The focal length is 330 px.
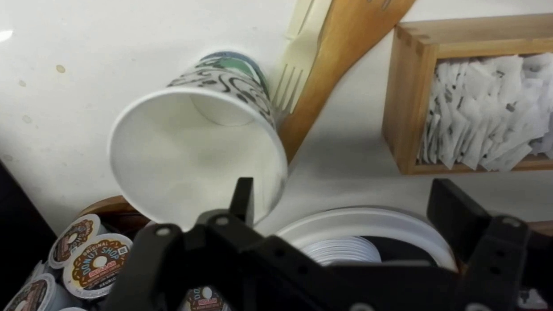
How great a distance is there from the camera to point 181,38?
239 mm

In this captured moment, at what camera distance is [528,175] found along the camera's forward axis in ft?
0.959

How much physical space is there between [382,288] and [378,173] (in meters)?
0.221

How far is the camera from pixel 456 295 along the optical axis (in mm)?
73

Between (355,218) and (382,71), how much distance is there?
13.0cm

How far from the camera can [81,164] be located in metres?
0.302

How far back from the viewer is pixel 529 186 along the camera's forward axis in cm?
29.8

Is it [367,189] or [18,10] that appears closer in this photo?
[18,10]

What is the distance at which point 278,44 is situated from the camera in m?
0.239

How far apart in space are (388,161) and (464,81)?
0.111 meters

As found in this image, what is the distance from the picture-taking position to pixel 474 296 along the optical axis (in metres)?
0.072

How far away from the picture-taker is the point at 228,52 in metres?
0.241

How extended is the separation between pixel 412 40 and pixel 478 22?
0.178ft

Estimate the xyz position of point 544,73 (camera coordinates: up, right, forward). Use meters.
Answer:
(0.045, 0.147, 0.179)

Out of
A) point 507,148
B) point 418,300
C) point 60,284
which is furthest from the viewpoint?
point 60,284

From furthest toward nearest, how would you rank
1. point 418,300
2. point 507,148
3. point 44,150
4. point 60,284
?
1. point 44,150
2. point 60,284
3. point 507,148
4. point 418,300

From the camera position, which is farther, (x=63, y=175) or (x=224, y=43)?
(x=63, y=175)

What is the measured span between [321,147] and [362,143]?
0.034m

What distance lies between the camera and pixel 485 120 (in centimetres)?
19.1

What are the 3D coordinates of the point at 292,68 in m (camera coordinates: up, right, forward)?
(0.064, 0.012, 0.244)

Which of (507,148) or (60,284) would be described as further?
(60,284)

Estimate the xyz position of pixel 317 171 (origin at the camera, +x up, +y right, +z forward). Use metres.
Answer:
(-0.015, 0.037, 0.297)

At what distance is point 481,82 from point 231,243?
172 mm
